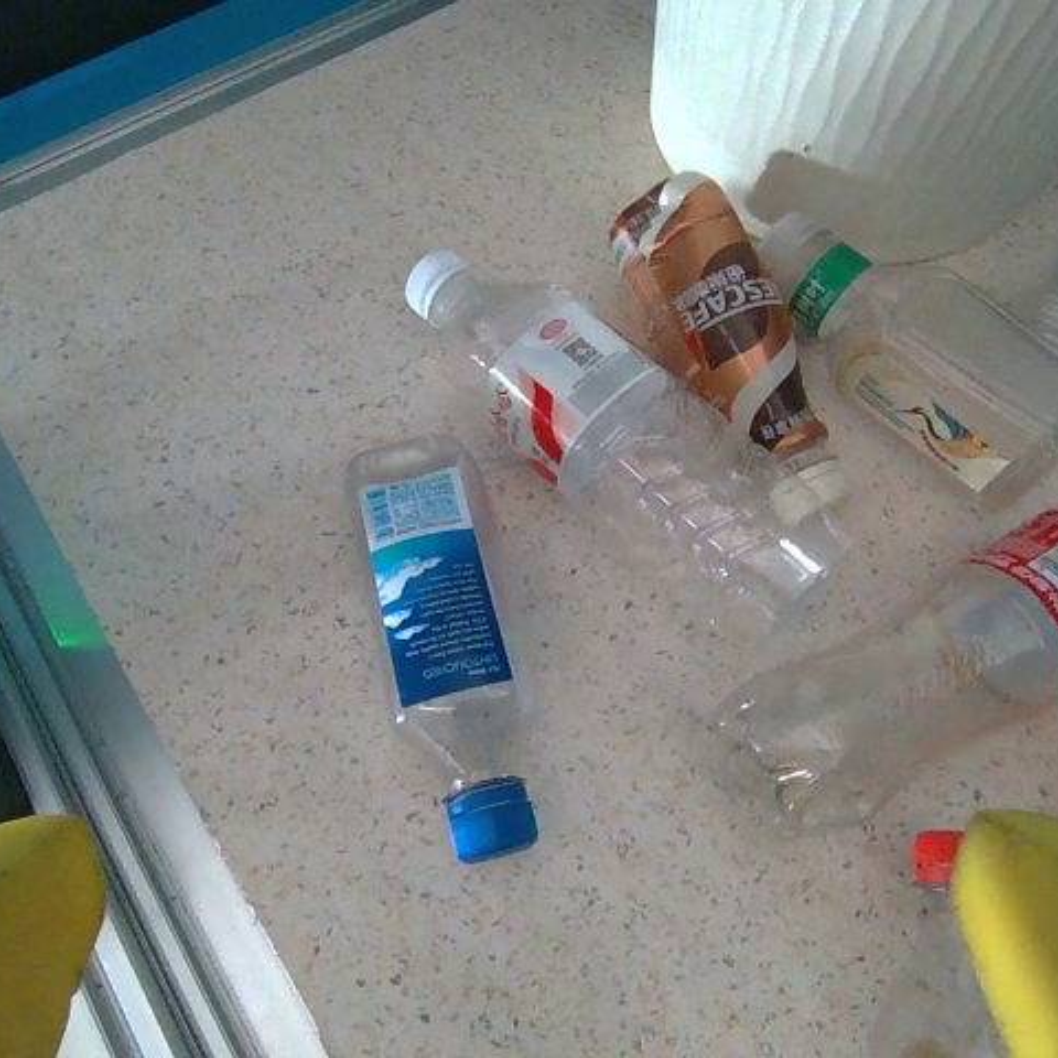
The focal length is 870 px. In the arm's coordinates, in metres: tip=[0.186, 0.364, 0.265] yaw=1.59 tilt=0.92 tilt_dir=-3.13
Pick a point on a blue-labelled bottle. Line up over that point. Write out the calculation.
Blue-labelled bottle: pixel (439, 607)
Going straight down, the gripper lands at: (522, 935)
Offset right in the picture ≈ -0.029 m
Offset up in the picture ≈ 0.107 m
Picture right, in the arm's axes = (cos(yaw), sin(yaw)) = (cos(1.59), sin(1.59)) = (-0.019, 1.000)
Picture up, in the arm's axes = (-sin(yaw), cos(yaw)) = (-1.000, -0.019)
Move = offset right * picture right + offset up * picture up = -0.029 * (-0.019, 1.000) + 0.107 * (-1.000, -0.019) = (-0.106, -0.031) m
Goal = tip + move = (0.186, 0.364) + (-0.106, -0.031) = (0.080, 0.333) m
Distance to move = sqrt((-0.106)^2 + (-0.031)^2) = 0.110 m
Already lined up (within 0.02 m)? 0.110 >= 0.02, so no
